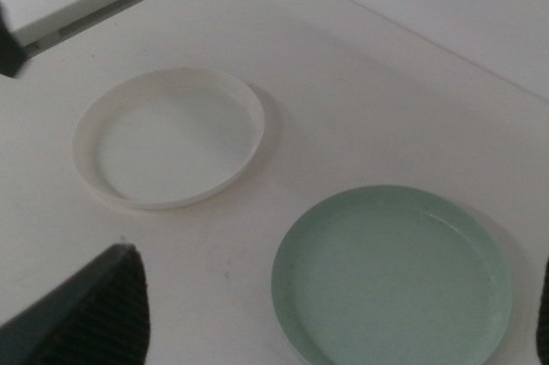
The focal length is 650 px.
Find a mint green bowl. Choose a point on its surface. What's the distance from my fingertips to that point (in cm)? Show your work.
Where the fingertips would meet: at (341, 299), depth ≈ 11.9 cm
Mint green bowl: at (392, 279), depth ≈ 53.0 cm
Ahead = object depth - fingertip depth = 53.0 - 11.9 = 41.1 cm
Right of the fingertips ≈ 6.7 cm
Down from the fingertips ≈ 9.5 cm
Straight-line distance = √(ahead² + right² + down²) = √(41.1² + 6.7² + 9.5²) = 42.7 cm
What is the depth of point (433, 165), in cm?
62.1
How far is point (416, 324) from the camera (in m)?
0.500
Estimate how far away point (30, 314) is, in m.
0.090
